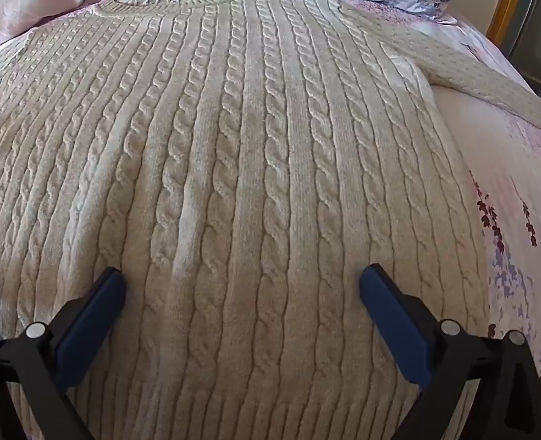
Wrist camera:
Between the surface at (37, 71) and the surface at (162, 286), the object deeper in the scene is the surface at (37, 71).
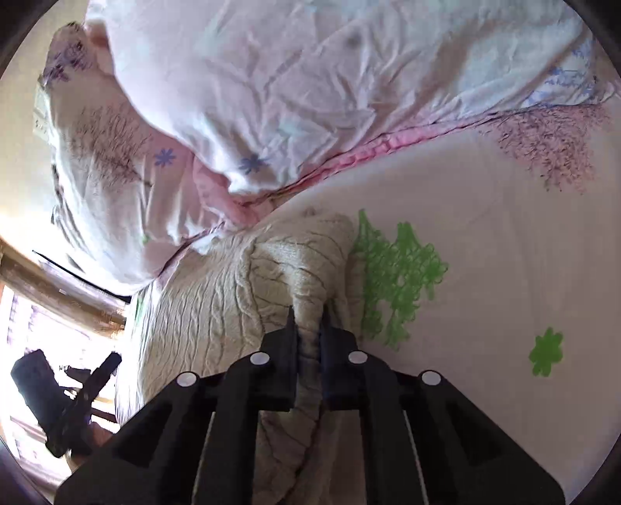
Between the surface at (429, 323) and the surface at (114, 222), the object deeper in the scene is the surface at (114, 222).
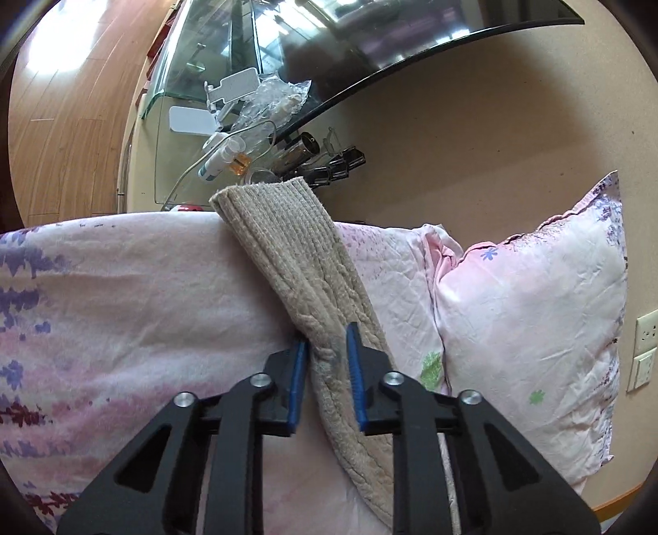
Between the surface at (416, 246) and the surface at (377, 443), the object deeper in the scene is the surface at (416, 246).
